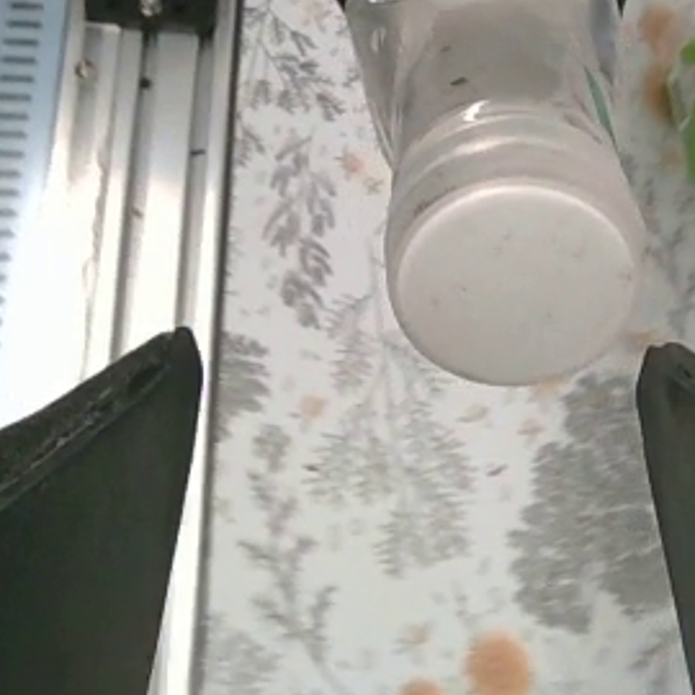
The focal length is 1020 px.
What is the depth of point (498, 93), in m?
0.169
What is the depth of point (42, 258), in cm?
50.5
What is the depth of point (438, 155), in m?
0.159
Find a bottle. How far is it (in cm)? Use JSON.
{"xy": [485, 11], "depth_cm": 20.1}
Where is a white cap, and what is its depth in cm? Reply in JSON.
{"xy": [513, 238], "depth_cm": 14.8}
